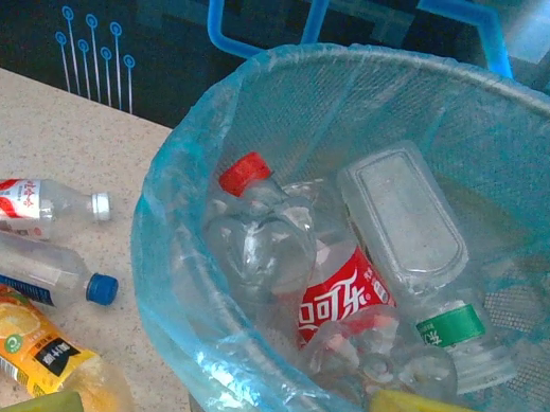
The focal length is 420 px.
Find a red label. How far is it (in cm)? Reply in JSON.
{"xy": [356, 288], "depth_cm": 23.8}
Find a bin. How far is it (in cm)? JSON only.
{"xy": [316, 106], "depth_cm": 27.3}
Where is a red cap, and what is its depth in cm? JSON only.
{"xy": [250, 169], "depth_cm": 23.5}
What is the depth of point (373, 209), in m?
0.270
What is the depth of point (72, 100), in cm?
64.6
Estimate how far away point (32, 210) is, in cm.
44.0
